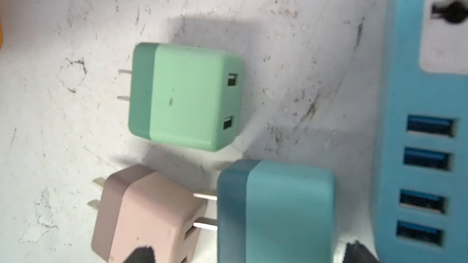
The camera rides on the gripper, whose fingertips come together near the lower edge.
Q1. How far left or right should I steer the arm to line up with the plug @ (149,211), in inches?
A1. 1.6 to the left

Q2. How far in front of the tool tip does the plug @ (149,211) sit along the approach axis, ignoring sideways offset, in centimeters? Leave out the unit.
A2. 3.3

